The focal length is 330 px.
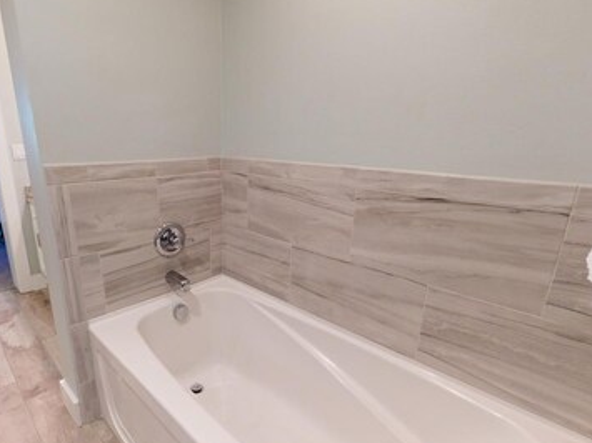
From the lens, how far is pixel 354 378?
129 centimetres

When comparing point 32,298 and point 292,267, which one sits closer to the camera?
point 292,267

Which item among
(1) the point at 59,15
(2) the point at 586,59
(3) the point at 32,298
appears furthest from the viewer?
(3) the point at 32,298

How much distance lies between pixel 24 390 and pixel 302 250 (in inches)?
60.5

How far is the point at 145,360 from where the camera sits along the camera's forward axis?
108cm

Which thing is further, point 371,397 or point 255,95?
point 255,95

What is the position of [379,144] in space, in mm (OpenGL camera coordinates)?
(258, 258, -1201)

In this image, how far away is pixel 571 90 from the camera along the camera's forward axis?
35.6 inches

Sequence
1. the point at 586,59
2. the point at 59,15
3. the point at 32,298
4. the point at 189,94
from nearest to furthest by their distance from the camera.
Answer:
the point at 586,59 < the point at 59,15 < the point at 189,94 < the point at 32,298

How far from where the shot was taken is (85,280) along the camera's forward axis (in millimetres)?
1223

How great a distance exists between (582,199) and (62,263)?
1.60 metres

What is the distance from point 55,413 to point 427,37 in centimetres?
205

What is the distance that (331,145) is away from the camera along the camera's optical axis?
131 cm

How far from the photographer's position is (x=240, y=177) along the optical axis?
5.33 ft

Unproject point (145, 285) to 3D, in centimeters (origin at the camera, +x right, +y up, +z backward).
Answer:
(-72, -30, -145)

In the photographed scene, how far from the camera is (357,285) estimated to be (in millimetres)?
1326

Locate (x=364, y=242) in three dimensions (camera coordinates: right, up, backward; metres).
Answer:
(0.23, -0.08, -1.28)

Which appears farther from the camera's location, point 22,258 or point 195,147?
point 22,258

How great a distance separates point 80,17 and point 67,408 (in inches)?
64.3

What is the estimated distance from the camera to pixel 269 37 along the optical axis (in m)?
1.42

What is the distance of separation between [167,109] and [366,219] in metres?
0.96

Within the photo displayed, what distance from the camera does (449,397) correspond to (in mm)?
1124

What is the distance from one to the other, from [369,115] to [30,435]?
1.85 m
